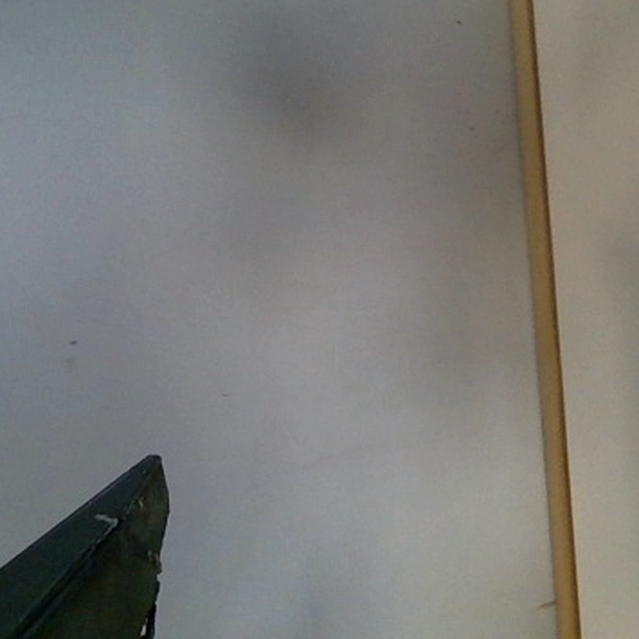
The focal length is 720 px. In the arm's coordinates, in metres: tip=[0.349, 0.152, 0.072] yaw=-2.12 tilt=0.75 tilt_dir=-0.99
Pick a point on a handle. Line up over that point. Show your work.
Handle: at (546, 315)
Where the gripper would land: (256, 449)
Gap right in the picture ≈ 0.098 m
Gap up in the picture ≈ 0.047 m
Picture right, in the arm's axes = (cos(yaw), sin(yaw)) = (cos(-2.12), sin(-2.12)) = (-0.522, -0.853)
Picture up, in the arm's axes = (-sin(yaw), cos(yaw)) = (0.853, -0.522)
Move = gap right · picture right + gap up · picture up = 0.098 · (-0.522, -0.853) + 0.047 · (0.853, -0.522) = (-0.011, -0.108) m
New position = tip + move = (0.349, 0.152) + (-0.011, -0.108) = (0.338, 0.044) m
Distance to move = √((-0.011)² + (-0.108)²) = 0.109 m
Lined up to begin with (within 0.02 m)? 0.109 ≥ 0.02, so no
